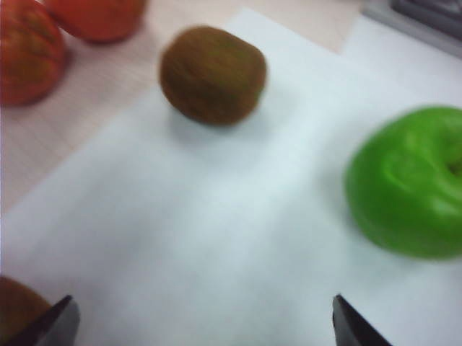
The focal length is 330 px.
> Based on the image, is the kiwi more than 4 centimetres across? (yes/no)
Yes
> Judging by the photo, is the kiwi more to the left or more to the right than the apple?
Left
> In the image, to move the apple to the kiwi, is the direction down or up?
Up
